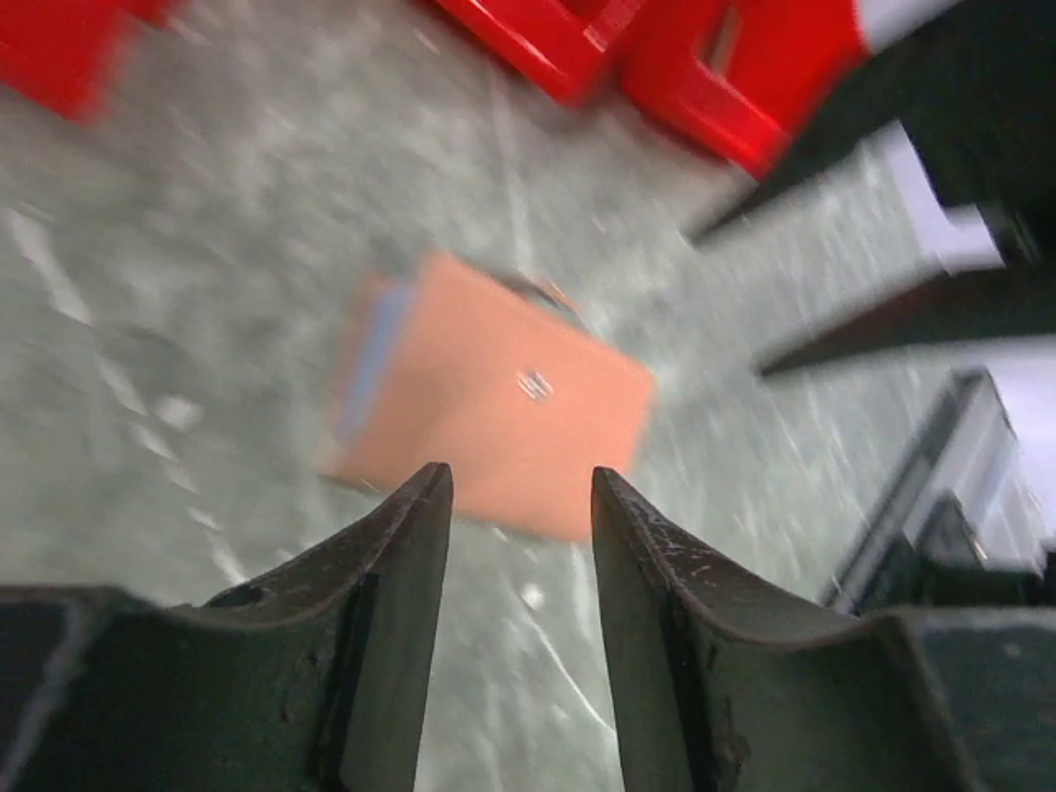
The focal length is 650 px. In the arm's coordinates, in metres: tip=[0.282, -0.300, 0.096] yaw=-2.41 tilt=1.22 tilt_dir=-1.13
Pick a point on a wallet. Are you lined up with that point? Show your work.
Wallet: pixel (471, 375)
Going straight down, the gripper lands at: (374, 506)
Error right in the picture ≈ 0.013 m
Error up in the picture ≈ 0.039 m
Picture right, in the arm's axes = (cos(yaw), sin(yaw)) = (cos(-2.41), sin(-2.41)) = (-0.744, -0.668)
Picture up, in the arm's axes = (-sin(yaw), cos(yaw)) = (0.668, -0.744)
Move = error right × picture right + error up × picture up = 0.013 × (-0.744, -0.668) + 0.039 × (0.668, -0.744) = (0.016, -0.038) m
Goal = tip + move = (0.282, -0.300) + (0.016, -0.038) = (0.298, -0.338) m
Length of the move = √(0.016² + (-0.038)²) = 0.041 m
Lined up (within 0.02 m)? 0.041 ≥ 0.02, so no
